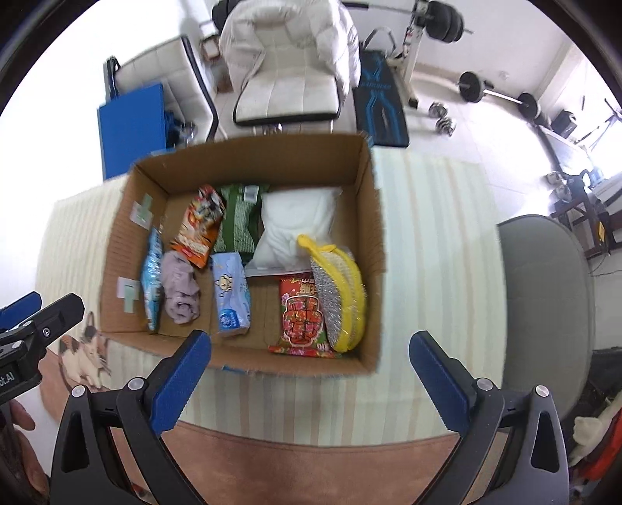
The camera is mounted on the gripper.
Q1. To drag a cursor across this photo from the light blue tissue pack at pixel (x=229, y=299) to the yellow scrubber, which way would you move the mouse, left or right?
A1. Right.

Q2. If someone said the yellow scrubber is to the right of the light blue tissue pack at pixel (x=229, y=299) in this photo, would they be right?
A2. Yes.

